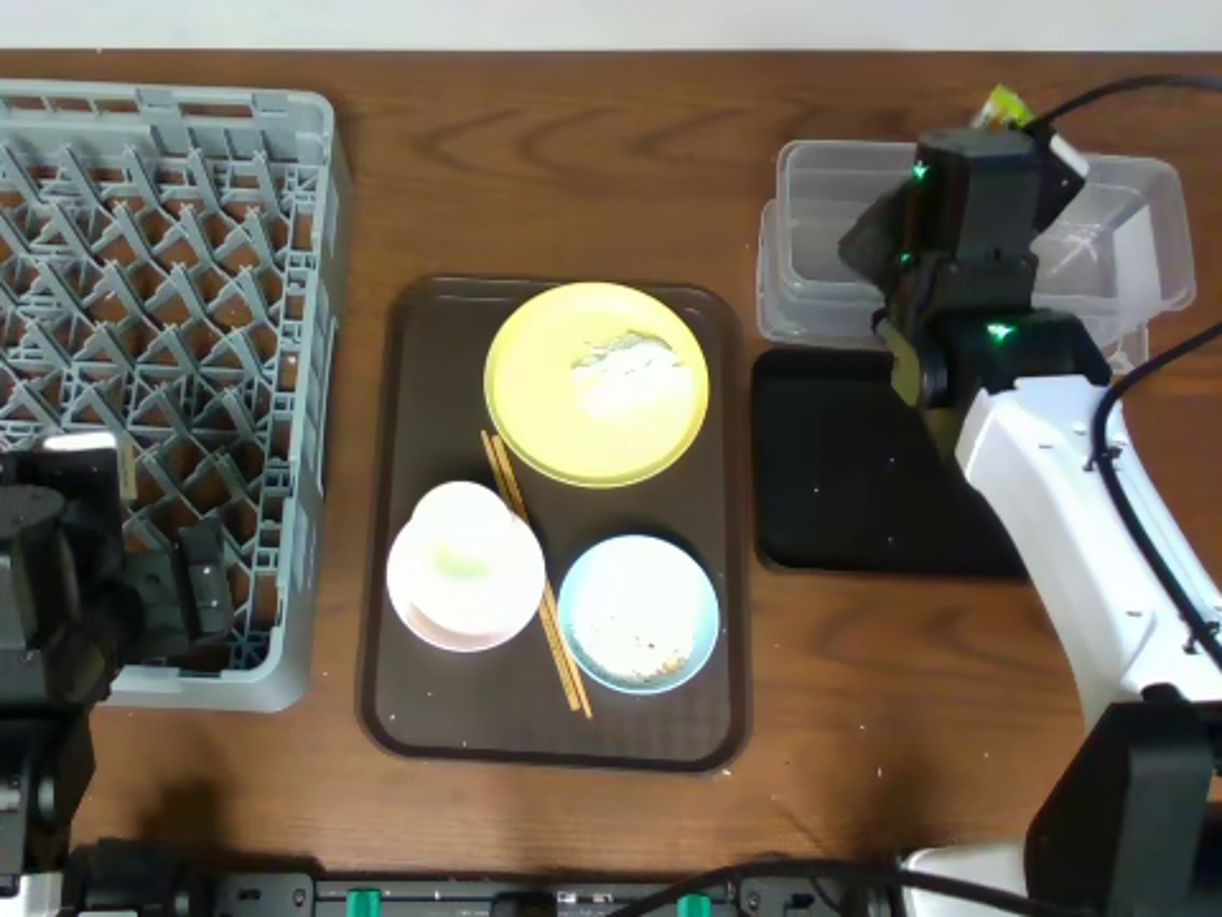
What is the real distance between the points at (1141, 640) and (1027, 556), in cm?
8.6
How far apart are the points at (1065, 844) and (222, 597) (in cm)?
42.7
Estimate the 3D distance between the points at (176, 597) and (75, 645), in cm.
7.6
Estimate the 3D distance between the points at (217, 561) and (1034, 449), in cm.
42.0
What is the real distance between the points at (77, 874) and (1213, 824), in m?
0.583
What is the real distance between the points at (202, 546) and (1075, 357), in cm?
46.1
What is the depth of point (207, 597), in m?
0.657
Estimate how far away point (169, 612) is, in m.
0.640
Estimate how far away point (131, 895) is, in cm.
67.9
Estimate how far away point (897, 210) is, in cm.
71.7
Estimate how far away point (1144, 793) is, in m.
0.415
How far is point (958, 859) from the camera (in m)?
0.616
